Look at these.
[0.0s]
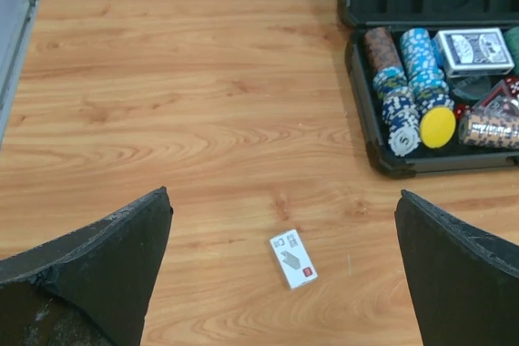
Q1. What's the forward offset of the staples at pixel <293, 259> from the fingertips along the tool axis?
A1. approx. 0.088 m

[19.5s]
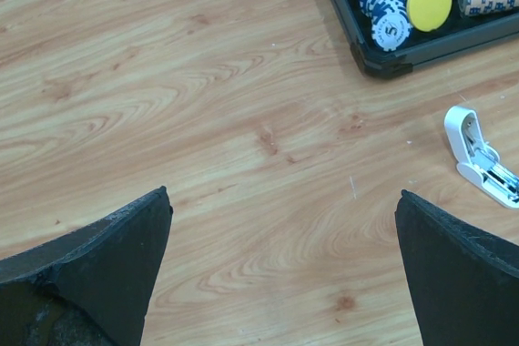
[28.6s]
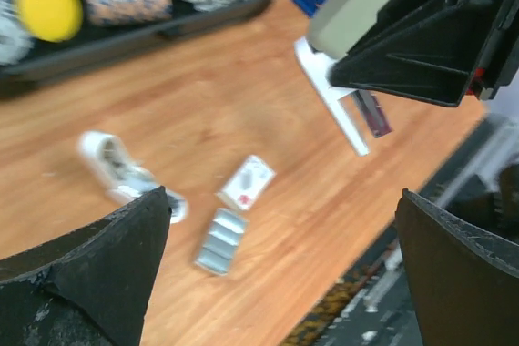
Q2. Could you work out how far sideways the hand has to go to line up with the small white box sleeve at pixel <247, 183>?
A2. left 0.038 m

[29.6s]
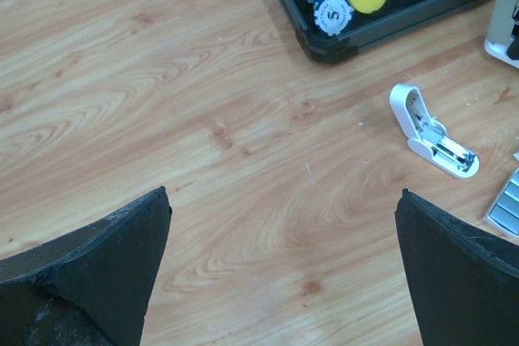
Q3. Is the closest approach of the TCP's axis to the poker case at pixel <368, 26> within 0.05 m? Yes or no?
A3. no

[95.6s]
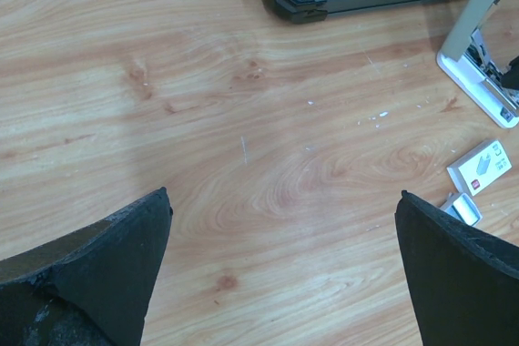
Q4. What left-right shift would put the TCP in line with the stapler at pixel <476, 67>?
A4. right 0.175 m

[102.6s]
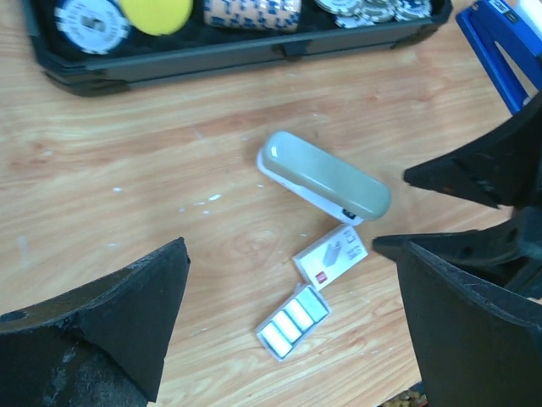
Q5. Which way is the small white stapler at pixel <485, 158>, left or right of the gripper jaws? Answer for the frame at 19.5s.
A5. right

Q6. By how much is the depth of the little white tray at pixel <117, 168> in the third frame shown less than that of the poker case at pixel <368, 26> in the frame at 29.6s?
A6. 0.058 m

